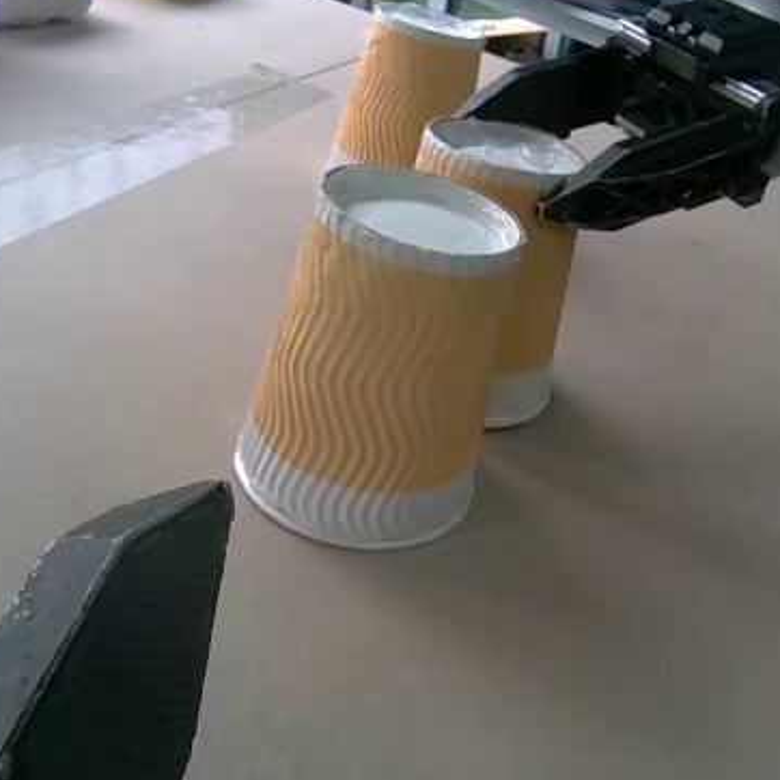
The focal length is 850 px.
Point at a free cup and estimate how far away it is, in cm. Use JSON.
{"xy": [386, 358], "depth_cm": 20.2}
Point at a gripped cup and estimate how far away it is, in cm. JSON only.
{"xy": [539, 291], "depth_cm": 27.0}
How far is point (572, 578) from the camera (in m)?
0.239
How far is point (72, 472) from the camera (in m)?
0.221
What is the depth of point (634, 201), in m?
0.257
